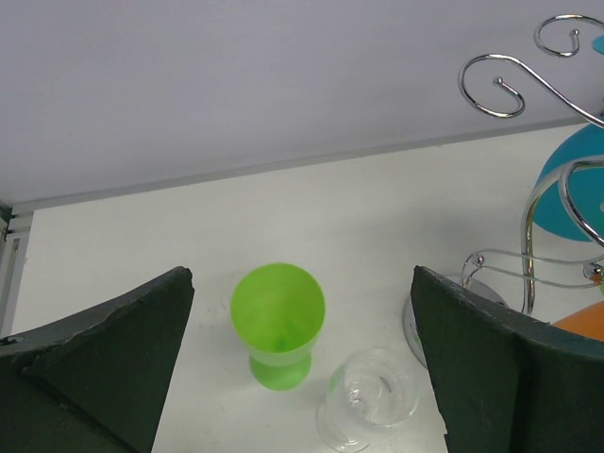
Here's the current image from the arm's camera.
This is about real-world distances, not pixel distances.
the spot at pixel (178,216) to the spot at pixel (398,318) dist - 36 centimeters
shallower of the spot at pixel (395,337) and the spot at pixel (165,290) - the spot at pixel (165,290)
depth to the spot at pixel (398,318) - 49 centimeters
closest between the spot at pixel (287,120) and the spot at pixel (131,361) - the spot at pixel (131,361)
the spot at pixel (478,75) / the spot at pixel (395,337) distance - 46 centimeters
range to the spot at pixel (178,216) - 57 centimeters
